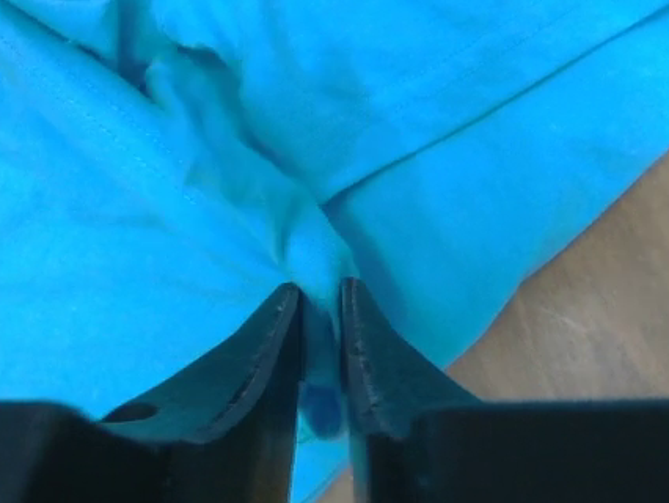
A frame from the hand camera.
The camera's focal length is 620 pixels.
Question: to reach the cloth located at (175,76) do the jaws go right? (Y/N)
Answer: N.

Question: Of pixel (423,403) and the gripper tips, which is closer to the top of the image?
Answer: The gripper tips.

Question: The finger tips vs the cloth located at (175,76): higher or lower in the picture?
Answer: Lower.

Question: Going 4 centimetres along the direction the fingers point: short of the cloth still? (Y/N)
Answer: Y.

